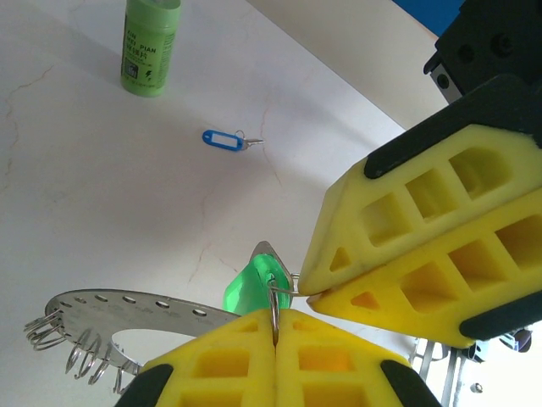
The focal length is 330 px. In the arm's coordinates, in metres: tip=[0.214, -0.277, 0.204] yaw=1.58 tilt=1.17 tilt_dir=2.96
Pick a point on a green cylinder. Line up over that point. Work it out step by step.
Green cylinder: at (151, 20)
Going straight down, the gripper lands at: (277, 327)
Error right in the image ≈ -0.090 m
Error up in the image ≈ 0.300 m
Image right, in the arm's axes = (cos(yaw), sin(yaw)) = (cos(1.58), sin(1.58)) = (-0.009, 1.000)
Image up, in the arm's axes = (-sin(yaw), cos(yaw)) = (-1.000, -0.009)
Move = error right × image right + error up × image up = -0.090 × (-0.009, 1.000) + 0.300 × (-1.000, -0.009) = (-0.299, -0.093) m
New position = tip + move = (0.214, -0.277) + (-0.299, -0.093) = (-0.085, -0.370) m
Distance to move = √((-0.299)² + (-0.093)²) = 0.313 m
Lined up to begin with (within 0.02 m)? 0.313 ≥ 0.02, so no
